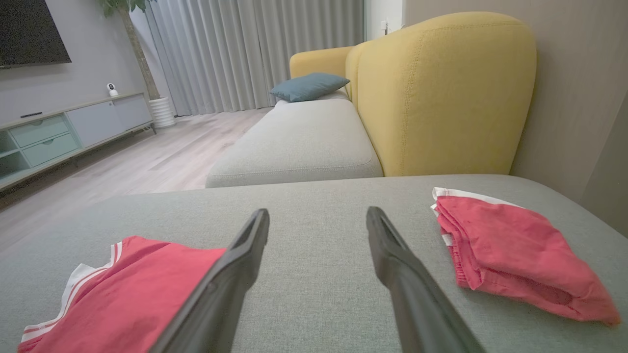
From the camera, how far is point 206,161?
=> 189.9 cm
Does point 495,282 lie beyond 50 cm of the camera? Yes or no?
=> no
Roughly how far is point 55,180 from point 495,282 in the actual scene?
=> 286.2 cm
